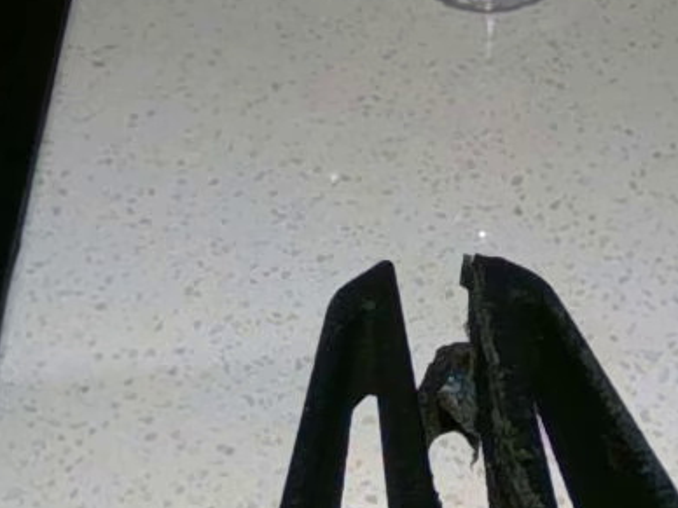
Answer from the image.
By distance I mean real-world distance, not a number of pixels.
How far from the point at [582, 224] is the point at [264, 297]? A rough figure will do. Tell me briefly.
roughly 11 cm
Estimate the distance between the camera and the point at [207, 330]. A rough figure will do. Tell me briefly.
Maybe 38 cm.
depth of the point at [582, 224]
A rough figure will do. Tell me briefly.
40 cm or so.
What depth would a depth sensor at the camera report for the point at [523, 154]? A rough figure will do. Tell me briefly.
About 42 cm.
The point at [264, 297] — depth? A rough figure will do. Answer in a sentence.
Its depth is about 39 cm.
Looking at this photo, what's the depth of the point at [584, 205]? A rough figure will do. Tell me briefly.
Looks like 40 cm.
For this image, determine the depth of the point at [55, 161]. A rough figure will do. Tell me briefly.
Maybe 44 cm.
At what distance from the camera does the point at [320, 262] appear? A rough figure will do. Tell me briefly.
Maybe 40 cm.
